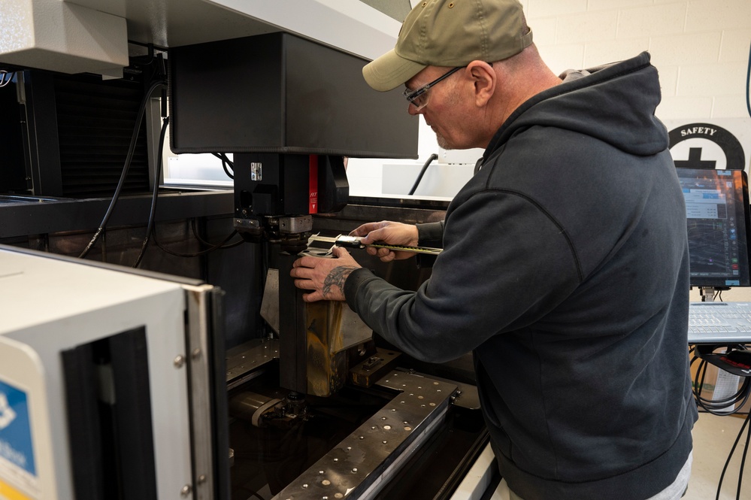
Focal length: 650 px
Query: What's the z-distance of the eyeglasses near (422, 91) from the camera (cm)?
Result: It's about 130.1 centimeters away.
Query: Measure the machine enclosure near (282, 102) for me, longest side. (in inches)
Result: I'd say 19.5 inches.
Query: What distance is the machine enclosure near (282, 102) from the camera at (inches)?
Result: Close to 47.1 inches.
